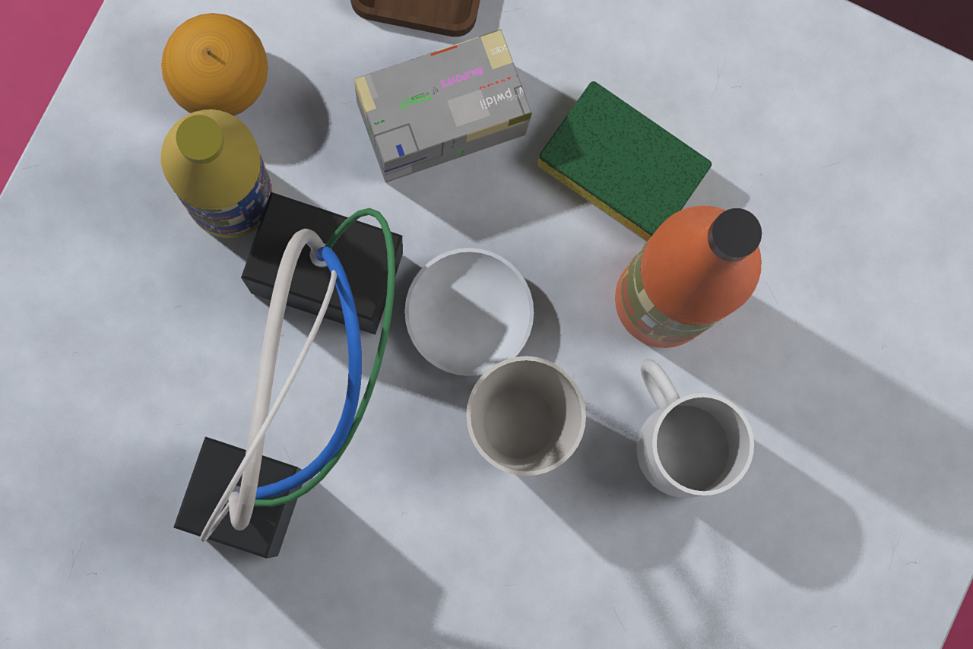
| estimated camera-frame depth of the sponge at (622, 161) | 1.33m. |
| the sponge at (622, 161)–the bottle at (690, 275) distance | 0.22m. |
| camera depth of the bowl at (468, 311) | 1.34m. |
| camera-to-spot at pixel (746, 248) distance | 1.05m. |
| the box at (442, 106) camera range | 1.29m. |
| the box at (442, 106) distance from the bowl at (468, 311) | 0.16m. |
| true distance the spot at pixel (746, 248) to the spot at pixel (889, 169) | 0.36m. |
